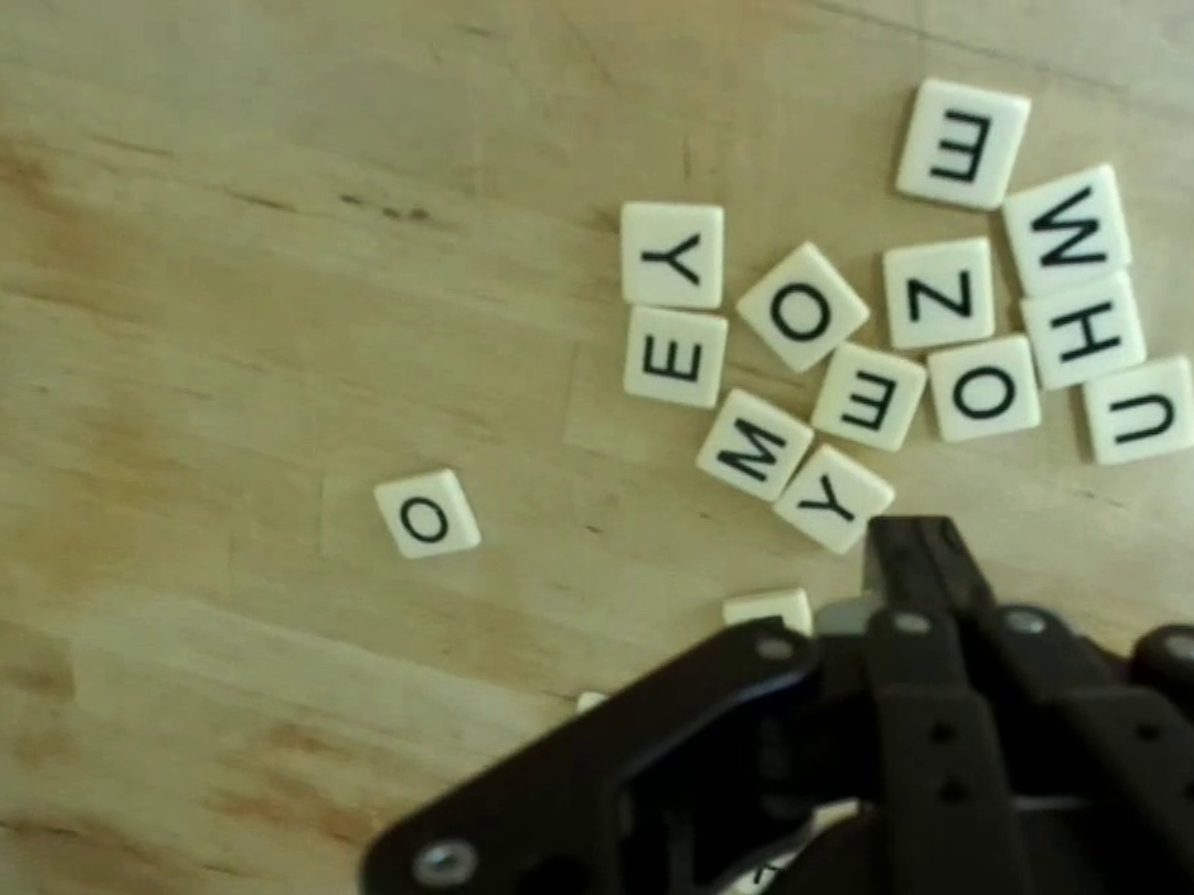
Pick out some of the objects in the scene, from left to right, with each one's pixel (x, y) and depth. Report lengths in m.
white letter tile: [425, 516], 0.215 m
white letter tile: [672, 356], 0.191 m
white letter tile: [673, 253], 0.182 m
white letter tile: [753, 446], 0.198 m
white letter tile: [804, 308], 0.184 m
white letter tile: [833, 497], 0.201 m
white letter tile: [869, 397], 0.190 m
white letter tile: [941, 293], 0.179 m
white letter tile: [962, 143], 0.168 m
white letter tile: [989, 388], 0.186 m
white letter tile: [1070, 229], 0.171 m
white letter tile: [1078, 334], 0.180 m

